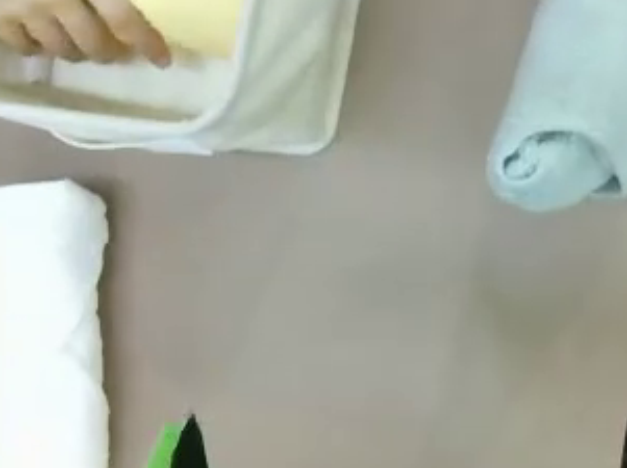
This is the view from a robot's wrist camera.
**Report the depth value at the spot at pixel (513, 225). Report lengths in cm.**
42.2 cm

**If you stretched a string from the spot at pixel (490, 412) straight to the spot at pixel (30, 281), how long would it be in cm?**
29.0 cm

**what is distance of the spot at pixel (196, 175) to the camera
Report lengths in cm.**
48.1 cm

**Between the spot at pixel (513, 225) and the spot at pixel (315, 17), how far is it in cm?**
16.3 cm

